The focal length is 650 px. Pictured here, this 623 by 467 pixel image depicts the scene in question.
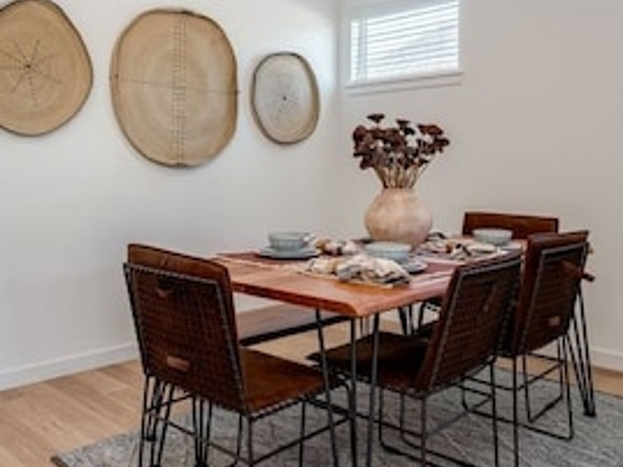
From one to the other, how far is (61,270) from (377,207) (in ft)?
5.44

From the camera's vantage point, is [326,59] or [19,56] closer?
[19,56]

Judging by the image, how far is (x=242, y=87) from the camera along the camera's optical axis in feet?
13.5

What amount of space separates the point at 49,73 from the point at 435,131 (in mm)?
1879

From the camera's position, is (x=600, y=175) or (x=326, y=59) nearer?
(x=600, y=175)

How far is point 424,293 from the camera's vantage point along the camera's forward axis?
6.63 feet

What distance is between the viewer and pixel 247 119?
4183 millimetres

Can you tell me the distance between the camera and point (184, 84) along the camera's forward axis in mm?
3736

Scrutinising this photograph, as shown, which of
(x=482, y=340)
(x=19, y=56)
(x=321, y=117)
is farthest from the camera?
(x=321, y=117)

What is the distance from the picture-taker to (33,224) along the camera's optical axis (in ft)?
10.1

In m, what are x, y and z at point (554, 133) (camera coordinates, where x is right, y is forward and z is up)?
(1.34, 3.85, 0.58)

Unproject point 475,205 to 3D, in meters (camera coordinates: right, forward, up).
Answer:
(0.99, 4.22, 0.19)

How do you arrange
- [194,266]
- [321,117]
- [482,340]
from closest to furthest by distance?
1. [194,266]
2. [482,340]
3. [321,117]

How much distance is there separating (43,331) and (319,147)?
2403mm

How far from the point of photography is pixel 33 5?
2.93 meters

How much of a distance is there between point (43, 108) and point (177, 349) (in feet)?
5.90

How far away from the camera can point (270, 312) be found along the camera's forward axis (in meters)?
3.00

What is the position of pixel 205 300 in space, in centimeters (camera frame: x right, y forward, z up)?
(-29, 170, -17)

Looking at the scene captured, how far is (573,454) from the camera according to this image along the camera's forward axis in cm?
268

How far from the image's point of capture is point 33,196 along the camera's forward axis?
3.07m

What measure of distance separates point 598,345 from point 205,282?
113 inches

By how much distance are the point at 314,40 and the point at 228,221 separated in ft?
5.04

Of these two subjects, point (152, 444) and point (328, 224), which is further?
point (328, 224)
